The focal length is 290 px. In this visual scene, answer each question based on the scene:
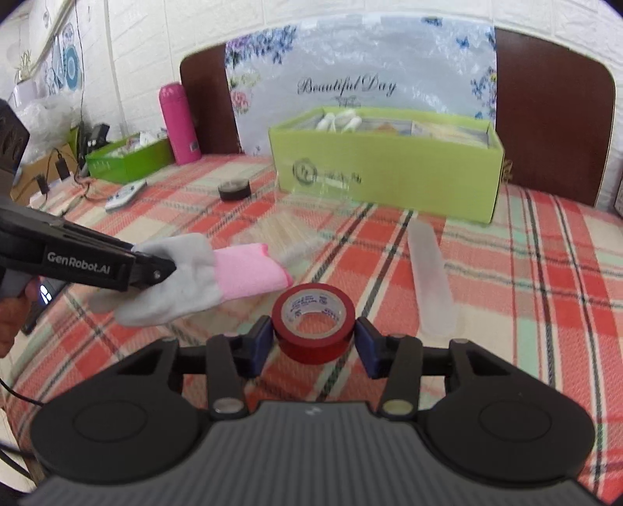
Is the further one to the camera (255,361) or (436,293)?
(436,293)

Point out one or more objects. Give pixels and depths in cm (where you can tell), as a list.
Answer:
- pink bottle (176,120): 54.7 cm
- black tape roll (233,190): 37.8 cm
- red tape roll (313,319)
- clear bag (315,187)
- frosted plastic case (430,280): 22.5 cm
- green tray (130,158): 52.1 cm

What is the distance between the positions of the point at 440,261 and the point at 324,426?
22.1 centimetres

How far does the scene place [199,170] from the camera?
0.527 meters

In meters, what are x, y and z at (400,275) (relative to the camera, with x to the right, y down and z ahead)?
(0.077, 0.020, 0.241)

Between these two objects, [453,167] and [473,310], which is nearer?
[473,310]

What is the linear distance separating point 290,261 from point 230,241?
8.4 centimetres

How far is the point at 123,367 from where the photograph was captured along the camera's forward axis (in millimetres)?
67

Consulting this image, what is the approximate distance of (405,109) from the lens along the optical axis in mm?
390

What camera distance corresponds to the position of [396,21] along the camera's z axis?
315 mm

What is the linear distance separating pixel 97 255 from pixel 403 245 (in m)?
0.251

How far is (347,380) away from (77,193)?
789mm

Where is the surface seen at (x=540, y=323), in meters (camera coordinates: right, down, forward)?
(0.186, 0.058, 0.175)

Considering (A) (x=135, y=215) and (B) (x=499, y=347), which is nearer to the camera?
(B) (x=499, y=347)

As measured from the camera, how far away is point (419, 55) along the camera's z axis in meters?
0.332

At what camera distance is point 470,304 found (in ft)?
0.673

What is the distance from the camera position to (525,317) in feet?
0.604

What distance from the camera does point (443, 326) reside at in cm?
19.2
